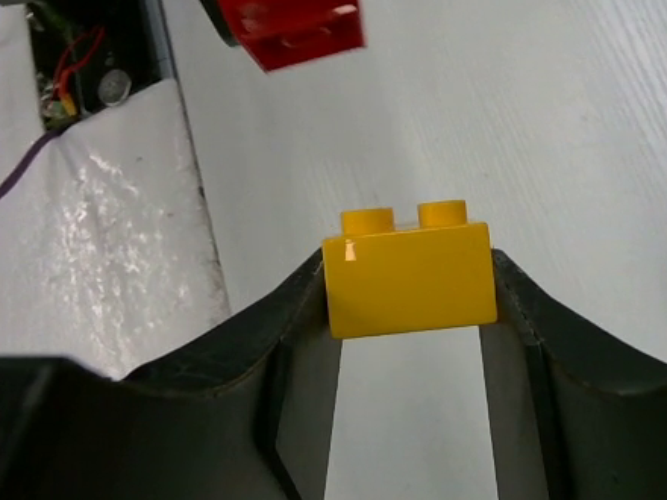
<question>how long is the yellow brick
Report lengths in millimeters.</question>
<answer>around 32 mm</answer>
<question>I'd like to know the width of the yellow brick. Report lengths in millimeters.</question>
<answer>around 19 mm</answer>
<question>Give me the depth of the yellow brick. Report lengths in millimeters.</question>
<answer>around 113 mm</answer>
